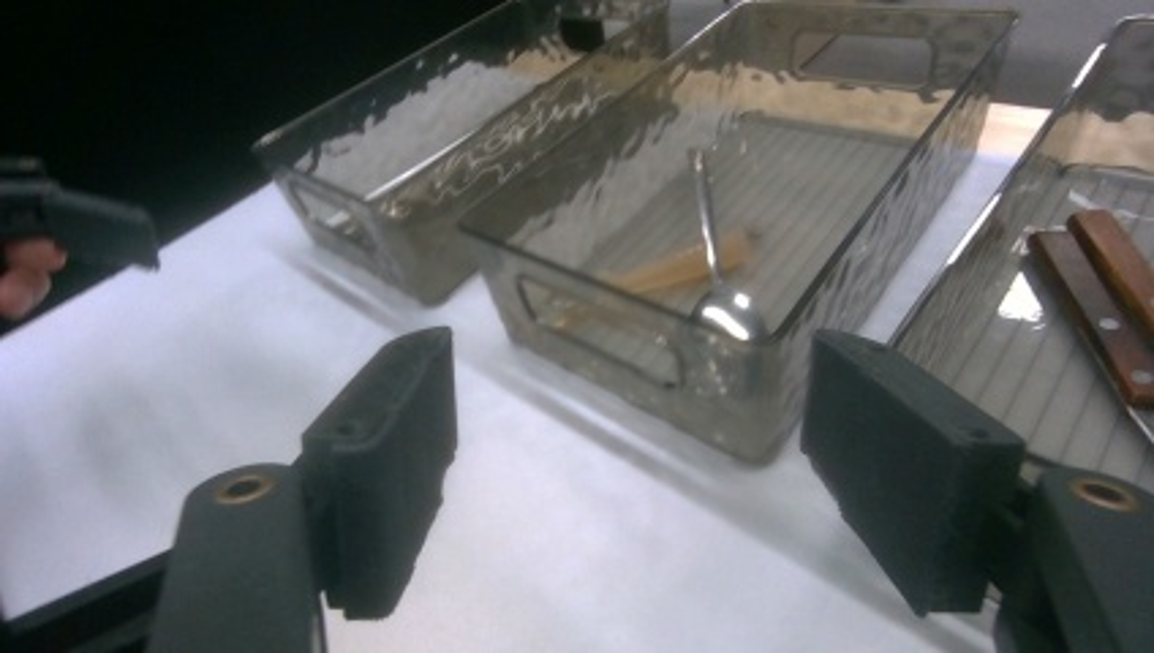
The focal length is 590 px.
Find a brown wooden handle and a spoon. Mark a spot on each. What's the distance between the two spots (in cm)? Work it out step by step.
Brown wooden handle: at (1103, 322), depth: about 23.3 cm
Spoon: at (728, 311), depth: about 28.3 cm
Gap across the image: about 13.7 cm
Depth gap = 28.3 - 23.3 = 5.0 cm
Total distance = sqrt(gap across the image^2 + depth gap^2) = sqrt(13.7^2 + 5.0^2) = 14.6 cm
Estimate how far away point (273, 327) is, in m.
0.365
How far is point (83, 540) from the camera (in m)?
0.279
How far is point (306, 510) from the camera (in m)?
0.061
